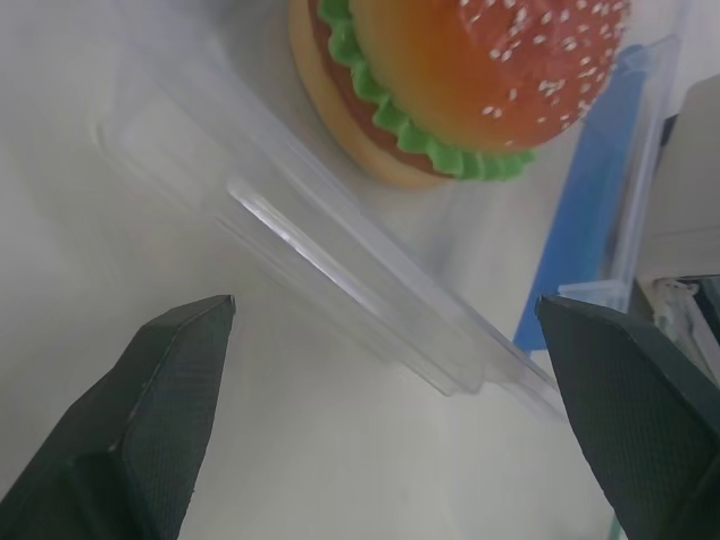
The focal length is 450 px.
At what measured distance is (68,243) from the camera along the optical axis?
0.337 ft

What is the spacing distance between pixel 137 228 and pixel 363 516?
10.6 centimetres

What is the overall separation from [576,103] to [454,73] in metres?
0.043

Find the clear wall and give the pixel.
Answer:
(337, 270)

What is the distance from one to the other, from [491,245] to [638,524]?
5.17 inches

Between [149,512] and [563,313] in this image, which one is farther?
[563,313]

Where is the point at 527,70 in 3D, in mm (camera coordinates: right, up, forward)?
(44, 53, 117)

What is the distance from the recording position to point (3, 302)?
0.313 feet

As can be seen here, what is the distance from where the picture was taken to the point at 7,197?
98 mm

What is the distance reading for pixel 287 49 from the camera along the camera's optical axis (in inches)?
5.54

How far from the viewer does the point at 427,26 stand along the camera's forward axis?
0.108m

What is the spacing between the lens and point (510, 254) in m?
0.194

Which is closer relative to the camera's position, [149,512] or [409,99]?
[149,512]

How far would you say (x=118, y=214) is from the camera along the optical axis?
0.356 ft

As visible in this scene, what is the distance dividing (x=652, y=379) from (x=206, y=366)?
2.91 inches

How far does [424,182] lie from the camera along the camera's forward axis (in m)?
0.156

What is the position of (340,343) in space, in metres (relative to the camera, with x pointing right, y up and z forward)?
(-0.006, -0.022, 0.136)

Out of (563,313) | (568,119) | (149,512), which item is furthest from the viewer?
(568,119)
